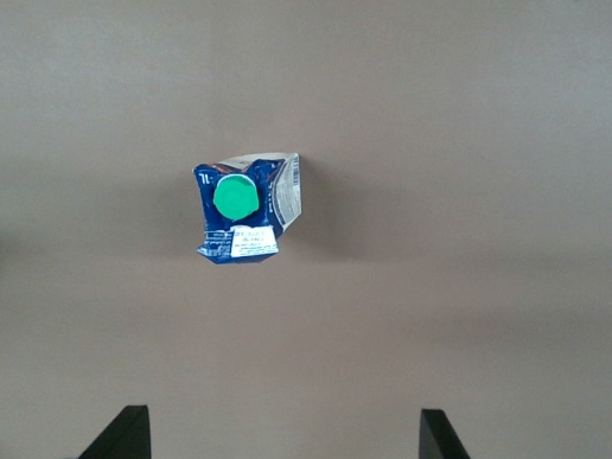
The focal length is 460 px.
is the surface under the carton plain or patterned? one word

Plain

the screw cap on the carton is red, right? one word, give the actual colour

Green

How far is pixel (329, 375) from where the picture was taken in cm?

58.4 cm

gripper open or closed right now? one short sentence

The gripper is open.

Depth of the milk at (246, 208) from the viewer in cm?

34.3 cm

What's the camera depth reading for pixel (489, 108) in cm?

50.8 cm

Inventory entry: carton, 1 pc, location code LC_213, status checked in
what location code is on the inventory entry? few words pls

Location code LC_213

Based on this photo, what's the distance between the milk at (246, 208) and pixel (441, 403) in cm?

40.7 cm

